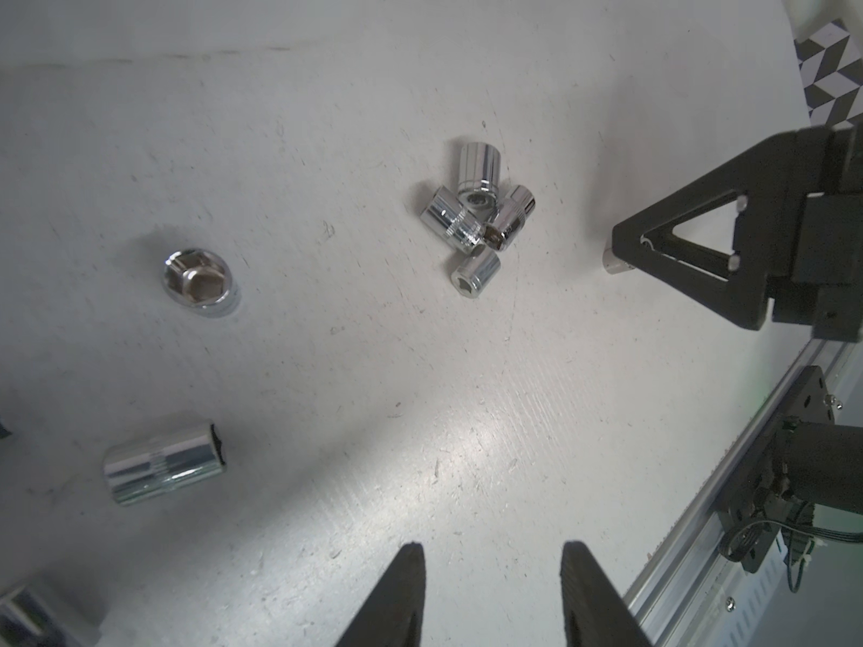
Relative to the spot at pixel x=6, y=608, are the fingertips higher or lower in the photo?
Higher.
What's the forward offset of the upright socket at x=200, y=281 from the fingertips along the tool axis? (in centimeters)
3.6 centimeters.
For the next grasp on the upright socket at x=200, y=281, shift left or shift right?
Left.
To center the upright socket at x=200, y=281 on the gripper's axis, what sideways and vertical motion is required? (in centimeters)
Left: 7.5 centimeters, up: 5.5 centimeters.
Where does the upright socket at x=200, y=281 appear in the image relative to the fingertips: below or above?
Above.
